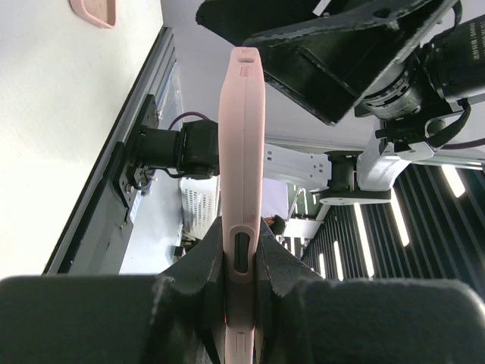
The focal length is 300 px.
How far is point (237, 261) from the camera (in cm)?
9.8
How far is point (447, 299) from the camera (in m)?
0.033
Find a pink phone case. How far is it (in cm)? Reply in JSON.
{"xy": [241, 108], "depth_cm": 7.9}
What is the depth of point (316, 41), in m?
0.157
